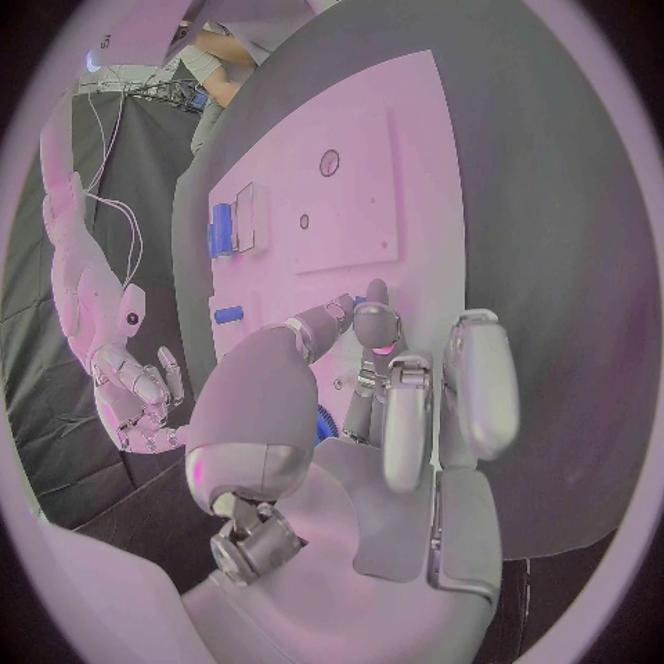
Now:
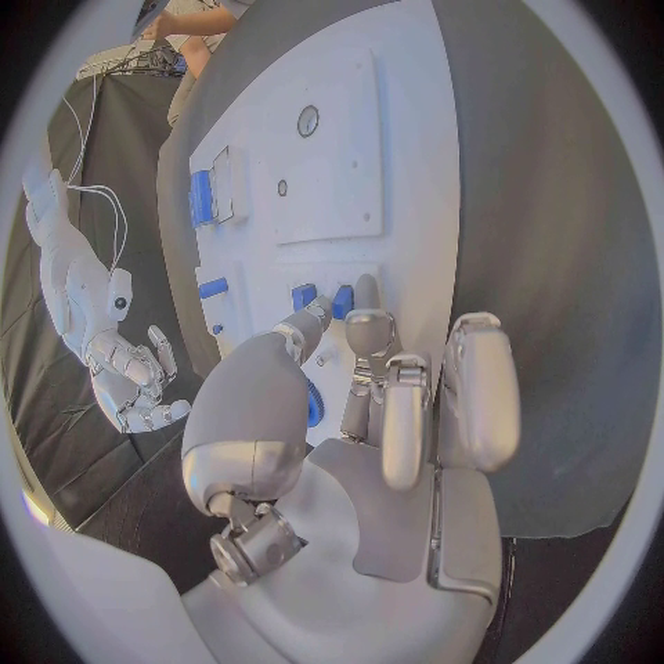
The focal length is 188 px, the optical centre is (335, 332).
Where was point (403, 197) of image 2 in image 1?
[414, 227]
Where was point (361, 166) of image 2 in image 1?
[378, 202]
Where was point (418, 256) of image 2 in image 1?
[430, 278]
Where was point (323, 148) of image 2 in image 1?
[342, 186]
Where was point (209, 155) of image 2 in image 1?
[232, 190]
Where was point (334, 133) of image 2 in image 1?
[352, 173]
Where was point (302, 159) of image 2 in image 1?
[323, 196]
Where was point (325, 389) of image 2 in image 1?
[340, 416]
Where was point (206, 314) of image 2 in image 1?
[216, 343]
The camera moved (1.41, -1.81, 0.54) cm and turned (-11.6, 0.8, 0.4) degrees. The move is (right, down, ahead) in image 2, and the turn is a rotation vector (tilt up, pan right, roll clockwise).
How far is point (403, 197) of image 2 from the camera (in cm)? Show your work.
Match in image 1: (414, 227)
Lens distortion: too large to triangulate
Depth ≈ 11.2 cm
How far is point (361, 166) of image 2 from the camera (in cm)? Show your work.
Match in image 1: (378, 202)
Lens distortion: too large to triangulate
Depth ≈ 11.6 cm
